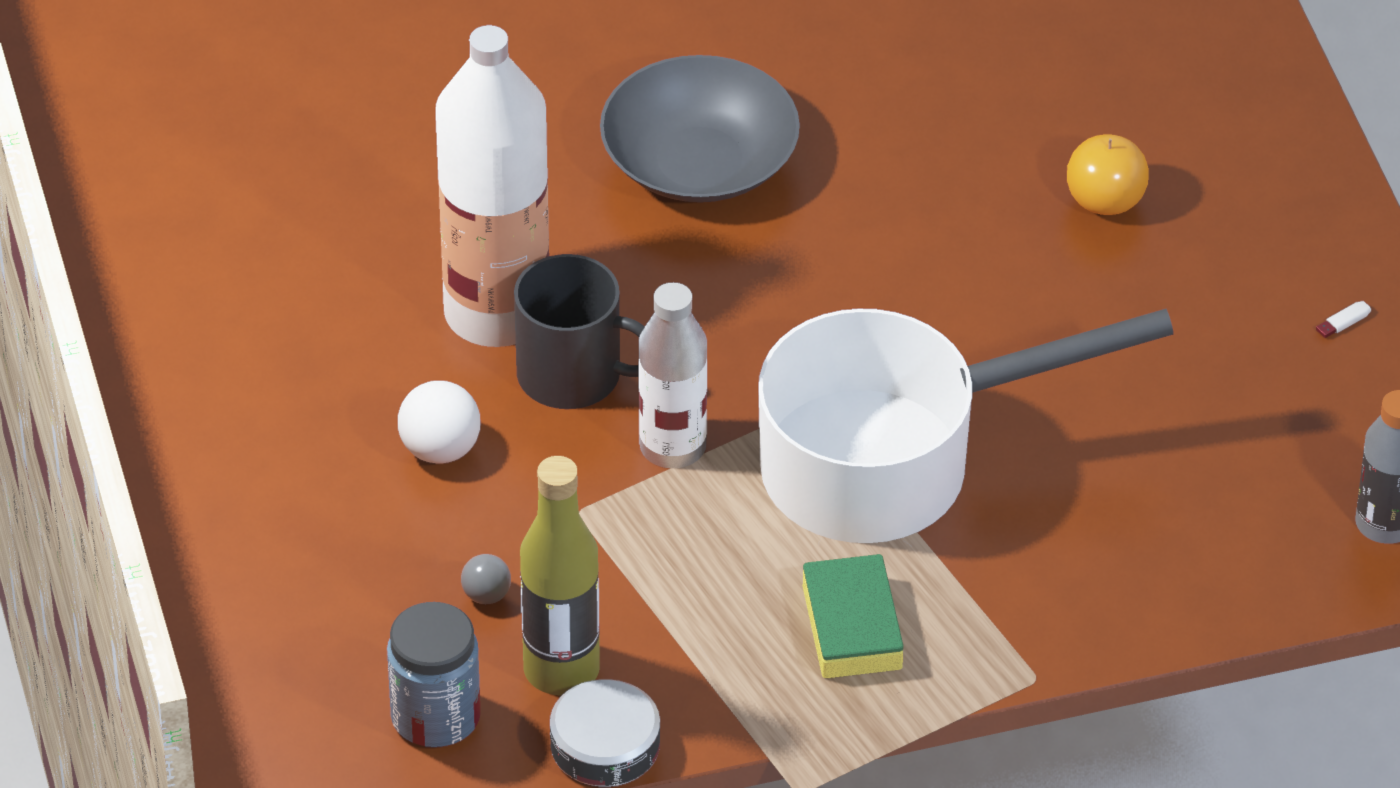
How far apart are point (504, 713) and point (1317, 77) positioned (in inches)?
38.65

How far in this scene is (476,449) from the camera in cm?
497.1

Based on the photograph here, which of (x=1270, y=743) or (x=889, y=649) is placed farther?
(x=1270, y=743)

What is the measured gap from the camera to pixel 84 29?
5.298 metres

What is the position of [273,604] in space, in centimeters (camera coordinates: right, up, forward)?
(-33.8, -16.7, 486.0)

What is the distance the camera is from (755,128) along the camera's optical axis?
5.204 metres

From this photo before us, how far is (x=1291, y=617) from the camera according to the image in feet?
15.925

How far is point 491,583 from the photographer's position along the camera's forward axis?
190.28 inches

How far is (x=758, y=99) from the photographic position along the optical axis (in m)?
5.207

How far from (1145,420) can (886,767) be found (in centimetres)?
95.9

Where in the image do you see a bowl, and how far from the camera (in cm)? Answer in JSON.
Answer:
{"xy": [699, 127], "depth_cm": 521.4}

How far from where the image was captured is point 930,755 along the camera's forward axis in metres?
5.884

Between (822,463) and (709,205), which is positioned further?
(709,205)

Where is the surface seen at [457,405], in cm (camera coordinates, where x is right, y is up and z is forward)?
(-19.4, -0.9, 492.0)

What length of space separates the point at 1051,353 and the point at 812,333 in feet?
0.644

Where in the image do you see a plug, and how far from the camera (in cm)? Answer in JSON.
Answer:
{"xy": [1343, 319], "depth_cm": 506.1}

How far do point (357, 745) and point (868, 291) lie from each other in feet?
2.075

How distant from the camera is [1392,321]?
507.0 cm
